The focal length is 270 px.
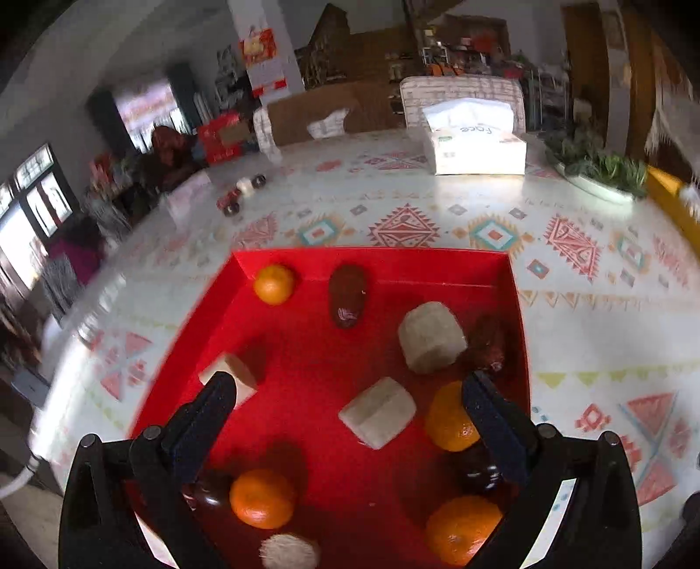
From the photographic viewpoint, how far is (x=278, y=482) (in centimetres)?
11.2

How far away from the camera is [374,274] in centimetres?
20.8

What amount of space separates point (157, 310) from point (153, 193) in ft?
11.181

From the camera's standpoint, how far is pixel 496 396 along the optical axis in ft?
0.266

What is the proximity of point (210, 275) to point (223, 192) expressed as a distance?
28.9 centimetres

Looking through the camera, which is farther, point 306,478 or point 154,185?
point 154,185

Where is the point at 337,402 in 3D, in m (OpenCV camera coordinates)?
(-0.007, 0.065, 0.155)

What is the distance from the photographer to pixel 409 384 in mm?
153

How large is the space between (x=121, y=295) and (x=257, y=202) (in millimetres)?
279

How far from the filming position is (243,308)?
22.7 centimetres

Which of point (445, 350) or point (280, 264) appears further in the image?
point (280, 264)

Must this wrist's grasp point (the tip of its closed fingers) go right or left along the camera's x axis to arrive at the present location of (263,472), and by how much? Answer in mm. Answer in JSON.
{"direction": "left", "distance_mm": 45}

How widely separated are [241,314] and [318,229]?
0.428 feet

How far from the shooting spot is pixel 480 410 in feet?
0.278

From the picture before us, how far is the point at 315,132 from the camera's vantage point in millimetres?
757

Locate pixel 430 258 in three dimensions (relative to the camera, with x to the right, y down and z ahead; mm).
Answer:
(57, -26, 183)

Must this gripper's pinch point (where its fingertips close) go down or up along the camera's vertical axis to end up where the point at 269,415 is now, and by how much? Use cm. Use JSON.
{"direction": "down", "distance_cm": 4.3}

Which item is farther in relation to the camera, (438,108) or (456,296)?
(438,108)

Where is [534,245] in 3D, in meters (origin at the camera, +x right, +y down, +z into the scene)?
(0.177, -0.047, 0.209)

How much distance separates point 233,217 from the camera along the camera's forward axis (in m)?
0.378

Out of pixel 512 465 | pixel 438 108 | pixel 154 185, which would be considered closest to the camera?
pixel 512 465

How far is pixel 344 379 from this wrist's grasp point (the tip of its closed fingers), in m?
0.039

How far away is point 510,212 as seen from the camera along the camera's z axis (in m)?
0.251

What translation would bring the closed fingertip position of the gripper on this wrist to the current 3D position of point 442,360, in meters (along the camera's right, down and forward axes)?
(0.052, 0.002, 0.010)

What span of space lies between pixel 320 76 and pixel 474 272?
3764mm

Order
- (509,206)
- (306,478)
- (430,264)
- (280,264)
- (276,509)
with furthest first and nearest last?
(509,206)
(280,264)
(430,264)
(306,478)
(276,509)

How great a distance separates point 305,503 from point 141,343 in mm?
250
